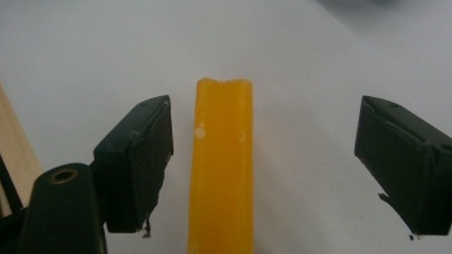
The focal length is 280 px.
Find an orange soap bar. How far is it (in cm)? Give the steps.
Position in the image: (220, 195)
Edge pixels: (192, 166), (251, 166)
Apparent size = 251 - 192 = 59 px
Real size: about 2.7 cm
Distance = focal length * real size / apparent size = 280 * 2.7 / 59 = 12.8 cm
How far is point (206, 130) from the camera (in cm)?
13.2
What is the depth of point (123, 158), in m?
0.066
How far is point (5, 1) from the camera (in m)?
0.243
